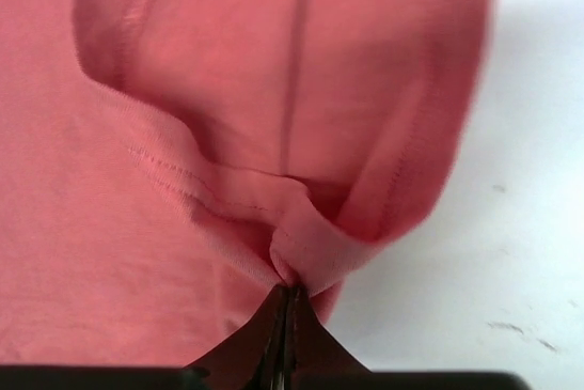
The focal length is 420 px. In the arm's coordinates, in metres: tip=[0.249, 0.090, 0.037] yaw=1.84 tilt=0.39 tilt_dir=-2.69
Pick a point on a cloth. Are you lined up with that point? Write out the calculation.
Cloth: pixel (183, 151)
Where the gripper would land: (293, 279)
Gap right in the image ≈ -0.041 m
Gap up in the image ≈ 0.046 m
Image right, in the arm's axes = (cos(yaw), sin(yaw)) = (cos(1.84), sin(1.84)) = (-0.266, 0.964)
Image up, in the arm's axes = (-sin(yaw), cos(yaw)) = (-0.964, -0.266)
Move = gap right × image right + gap up × image up = -0.041 × (-0.266, 0.964) + 0.046 × (-0.964, -0.266) = (-0.033, -0.052) m
New position = tip + move = (0.249, 0.090) + (-0.033, -0.052) = (0.216, 0.038) m
Length of the move = √((-0.033)² + (-0.052)²) = 0.062 m
Lined up (within 0.02 m)? 0.062 ≥ 0.02, so no
